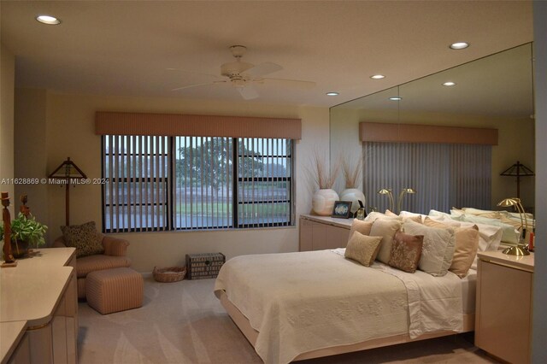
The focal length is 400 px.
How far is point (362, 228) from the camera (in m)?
4.207
